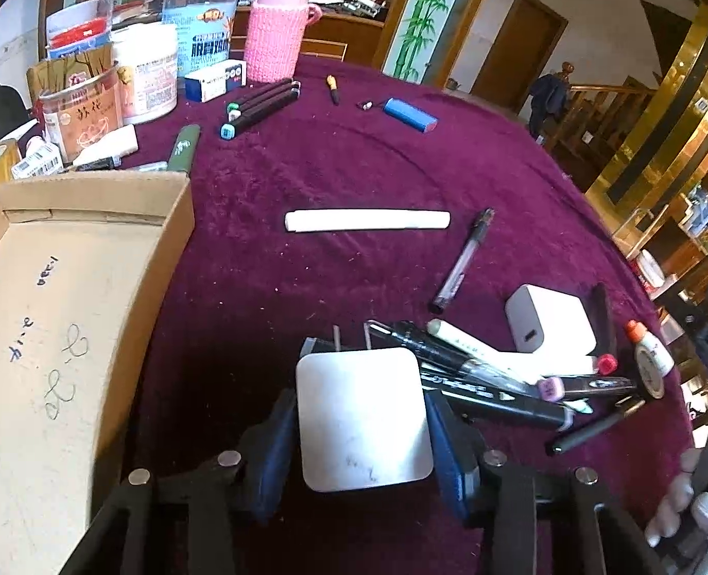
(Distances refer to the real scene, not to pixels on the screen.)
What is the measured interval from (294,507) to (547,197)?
1.448 ft

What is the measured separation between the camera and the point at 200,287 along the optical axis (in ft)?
0.513

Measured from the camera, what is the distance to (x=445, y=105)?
49.1cm

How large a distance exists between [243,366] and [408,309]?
97 millimetres

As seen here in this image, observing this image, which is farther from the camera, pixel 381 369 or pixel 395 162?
pixel 395 162

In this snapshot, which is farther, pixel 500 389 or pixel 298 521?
pixel 500 389

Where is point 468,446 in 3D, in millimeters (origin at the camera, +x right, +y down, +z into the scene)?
(33, 45, 78)

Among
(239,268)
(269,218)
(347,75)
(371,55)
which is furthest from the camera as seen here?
(371,55)

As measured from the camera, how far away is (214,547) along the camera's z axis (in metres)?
0.042

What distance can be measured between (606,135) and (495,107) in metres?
1.926

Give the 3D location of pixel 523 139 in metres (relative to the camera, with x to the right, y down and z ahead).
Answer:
(0.331, -0.301, 0.516)

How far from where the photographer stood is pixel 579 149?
7.865 feet

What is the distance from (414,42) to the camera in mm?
978

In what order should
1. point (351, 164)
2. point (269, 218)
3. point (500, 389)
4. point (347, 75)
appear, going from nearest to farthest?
point (500, 389)
point (269, 218)
point (351, 164)
point (347, 75)

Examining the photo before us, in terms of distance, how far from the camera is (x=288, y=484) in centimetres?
11.0

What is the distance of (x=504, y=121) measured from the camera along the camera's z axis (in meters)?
0.558

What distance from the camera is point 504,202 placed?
12.10 inches

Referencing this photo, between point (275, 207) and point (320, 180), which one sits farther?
point (320, 180)

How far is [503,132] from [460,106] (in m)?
0.095

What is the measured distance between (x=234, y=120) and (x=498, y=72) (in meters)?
4.945

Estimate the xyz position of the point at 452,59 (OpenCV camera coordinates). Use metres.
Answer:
(0.366, -0.889, 0.945)

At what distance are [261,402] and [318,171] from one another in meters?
0.188

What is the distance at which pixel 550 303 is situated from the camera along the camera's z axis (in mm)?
181
